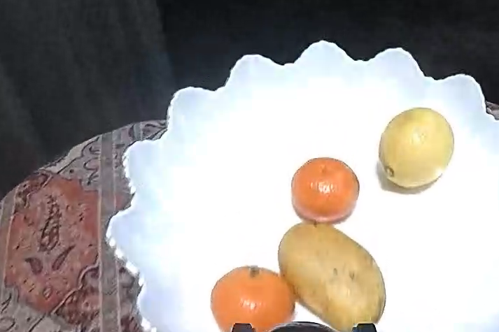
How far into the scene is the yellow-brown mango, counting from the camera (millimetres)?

242 millimeters

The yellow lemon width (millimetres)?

53 millimeters

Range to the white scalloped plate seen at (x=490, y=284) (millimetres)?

257 millimeters

